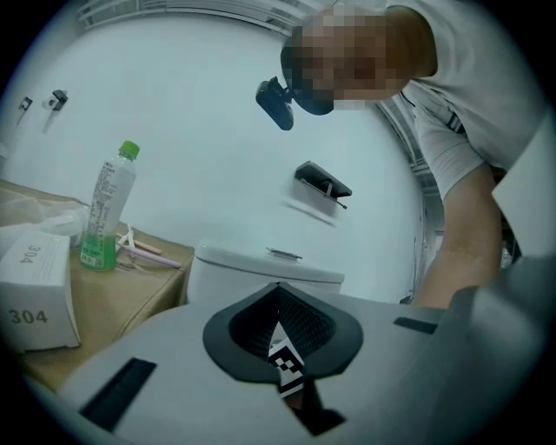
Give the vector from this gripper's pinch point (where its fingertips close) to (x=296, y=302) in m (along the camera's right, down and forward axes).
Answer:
(0.005, 0.002, -0.027)

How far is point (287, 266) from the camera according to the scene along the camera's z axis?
0.783 feet

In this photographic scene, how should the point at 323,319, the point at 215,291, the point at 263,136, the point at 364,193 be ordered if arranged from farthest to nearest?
the point at 364,193
the point at 263,136
the point at 215,291
the point at 323,319

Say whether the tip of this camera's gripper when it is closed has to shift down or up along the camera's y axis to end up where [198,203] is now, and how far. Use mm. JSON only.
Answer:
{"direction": "up", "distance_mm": 114}

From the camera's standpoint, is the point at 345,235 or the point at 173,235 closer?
the point at 173,235

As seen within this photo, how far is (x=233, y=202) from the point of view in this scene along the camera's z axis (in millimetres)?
440

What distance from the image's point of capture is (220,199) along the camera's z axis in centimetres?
42.2

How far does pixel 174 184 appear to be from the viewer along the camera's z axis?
357mm

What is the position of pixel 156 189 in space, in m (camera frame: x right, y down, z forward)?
(-0.394, -0.108, 0.332)

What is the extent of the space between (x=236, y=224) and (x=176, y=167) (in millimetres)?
289

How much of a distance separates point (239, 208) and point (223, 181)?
0.110 m

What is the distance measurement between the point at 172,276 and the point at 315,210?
56.6cm

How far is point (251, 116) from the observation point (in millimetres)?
469

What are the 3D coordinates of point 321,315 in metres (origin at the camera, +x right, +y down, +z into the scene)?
(0.024, 0.052, 0.063)

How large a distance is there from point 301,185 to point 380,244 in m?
0.863

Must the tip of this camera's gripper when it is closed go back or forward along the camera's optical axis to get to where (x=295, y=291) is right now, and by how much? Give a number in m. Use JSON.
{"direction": "back", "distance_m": 0.018}

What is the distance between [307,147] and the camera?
1.919 feet

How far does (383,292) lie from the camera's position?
3.139 ft

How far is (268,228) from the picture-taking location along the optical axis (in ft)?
1.612

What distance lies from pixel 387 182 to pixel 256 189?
4.035ft

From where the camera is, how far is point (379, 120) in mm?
1089

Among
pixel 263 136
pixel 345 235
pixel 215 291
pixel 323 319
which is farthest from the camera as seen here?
pixel 345 235

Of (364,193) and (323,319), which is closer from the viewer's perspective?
(323,319)

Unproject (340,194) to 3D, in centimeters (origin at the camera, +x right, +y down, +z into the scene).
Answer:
(31.5, -14.1, 61.7)

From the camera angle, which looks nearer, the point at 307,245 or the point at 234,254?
the point at 234,254

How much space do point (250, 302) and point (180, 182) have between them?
0.458 m

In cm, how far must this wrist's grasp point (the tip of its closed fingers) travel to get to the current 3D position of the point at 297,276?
15.1
